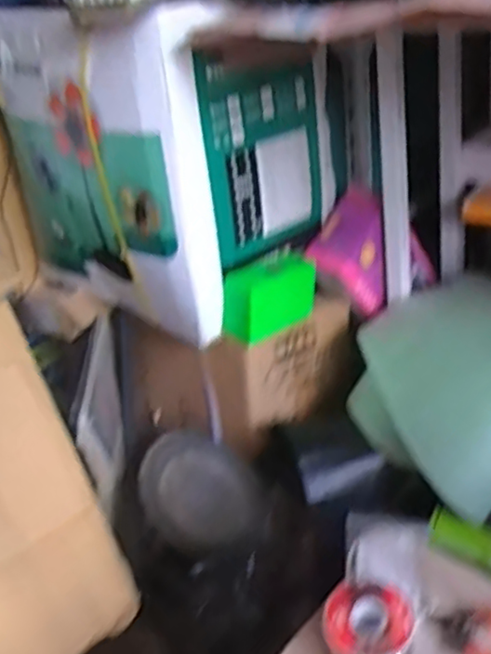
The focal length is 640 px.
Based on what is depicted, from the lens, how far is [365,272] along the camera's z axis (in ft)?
3.443

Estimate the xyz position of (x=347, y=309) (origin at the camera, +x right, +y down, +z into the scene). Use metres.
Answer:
(0.181, -0.032, 1.128)

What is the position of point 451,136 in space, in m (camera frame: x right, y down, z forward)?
(0.372, -0.345, 1.114)

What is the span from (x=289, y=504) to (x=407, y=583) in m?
0.485

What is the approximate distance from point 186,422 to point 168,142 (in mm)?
485

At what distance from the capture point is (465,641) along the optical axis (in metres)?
0.507

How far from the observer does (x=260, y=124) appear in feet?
3.025

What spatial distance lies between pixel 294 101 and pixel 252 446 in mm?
544

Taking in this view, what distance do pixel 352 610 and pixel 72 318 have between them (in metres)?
0.859

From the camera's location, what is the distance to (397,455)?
0.883 meters

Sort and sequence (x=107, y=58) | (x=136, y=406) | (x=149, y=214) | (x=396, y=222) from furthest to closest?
1. (x=136, y=406)
2. (x=396, y=222)
3. (x=149, y=214)
4. (x=107, y=58)

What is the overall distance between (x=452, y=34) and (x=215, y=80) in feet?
1.498

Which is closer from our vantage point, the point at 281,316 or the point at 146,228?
the point at 146,228

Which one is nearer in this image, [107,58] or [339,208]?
[107,58]

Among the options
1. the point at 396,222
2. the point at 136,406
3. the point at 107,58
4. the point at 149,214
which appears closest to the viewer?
the point at 107,58

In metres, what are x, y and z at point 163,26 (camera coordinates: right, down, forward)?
(-0.100, -0.367, 0.755)

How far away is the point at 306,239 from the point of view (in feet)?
3.531

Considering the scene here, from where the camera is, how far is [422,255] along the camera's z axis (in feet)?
3.757

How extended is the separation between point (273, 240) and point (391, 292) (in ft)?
0.745

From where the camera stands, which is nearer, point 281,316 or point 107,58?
point 107,58

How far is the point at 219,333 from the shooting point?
101.3 cm

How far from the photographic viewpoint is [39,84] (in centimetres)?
96.1

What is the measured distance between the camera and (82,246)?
106.1cm
